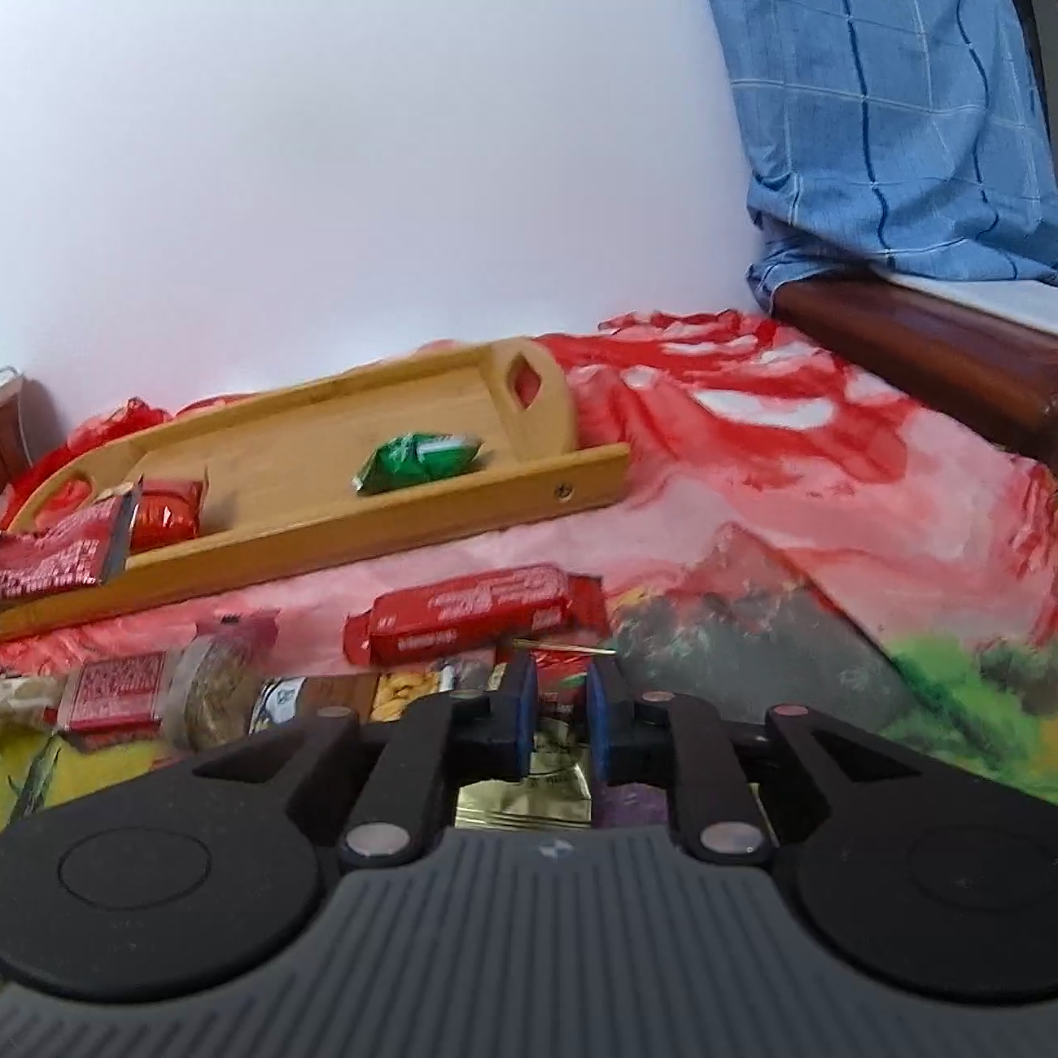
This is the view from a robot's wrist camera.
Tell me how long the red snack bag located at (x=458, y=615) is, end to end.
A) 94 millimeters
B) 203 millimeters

A)

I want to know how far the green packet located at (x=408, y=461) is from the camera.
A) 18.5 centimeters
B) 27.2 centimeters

B)

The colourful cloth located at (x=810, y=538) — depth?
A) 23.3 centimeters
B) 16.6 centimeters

A)

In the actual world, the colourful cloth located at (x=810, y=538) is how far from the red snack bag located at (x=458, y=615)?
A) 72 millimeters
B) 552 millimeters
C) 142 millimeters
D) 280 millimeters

C)

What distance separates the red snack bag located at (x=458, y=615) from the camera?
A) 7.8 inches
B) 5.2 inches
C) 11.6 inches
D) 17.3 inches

A)

